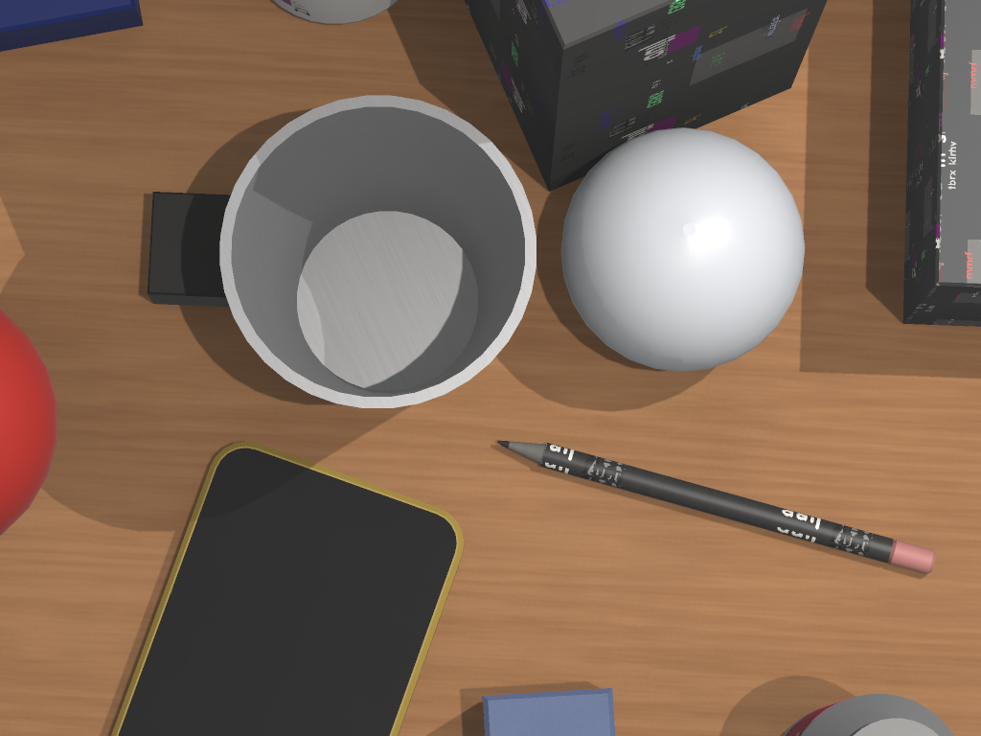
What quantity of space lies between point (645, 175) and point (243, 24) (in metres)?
0.14

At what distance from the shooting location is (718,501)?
1003 millimetres

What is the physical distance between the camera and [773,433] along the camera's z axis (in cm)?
101.3

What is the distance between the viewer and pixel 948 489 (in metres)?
1.01

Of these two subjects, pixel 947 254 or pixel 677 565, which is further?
pixel 677 565

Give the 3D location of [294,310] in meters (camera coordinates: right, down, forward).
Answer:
(-0.055, -0.016, 1.008)

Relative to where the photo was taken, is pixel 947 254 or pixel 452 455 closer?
pixel 947 254

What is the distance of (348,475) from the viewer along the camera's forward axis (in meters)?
1.00

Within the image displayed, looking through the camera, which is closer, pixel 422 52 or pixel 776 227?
pixel 776 227

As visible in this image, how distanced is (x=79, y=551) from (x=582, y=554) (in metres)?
0.14

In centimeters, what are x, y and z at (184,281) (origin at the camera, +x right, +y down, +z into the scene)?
(-8.5, -2.4, 99.8)

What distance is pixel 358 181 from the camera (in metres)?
0.99

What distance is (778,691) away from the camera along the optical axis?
1003mm

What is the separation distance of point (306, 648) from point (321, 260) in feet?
0.36

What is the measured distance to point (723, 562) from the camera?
1.01 m

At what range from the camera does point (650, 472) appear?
1005mm

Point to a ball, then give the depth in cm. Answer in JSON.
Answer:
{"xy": [682, 249], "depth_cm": 95.2}

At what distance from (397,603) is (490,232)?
0.11 m

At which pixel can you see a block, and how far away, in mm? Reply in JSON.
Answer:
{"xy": [186, 249], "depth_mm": 999}
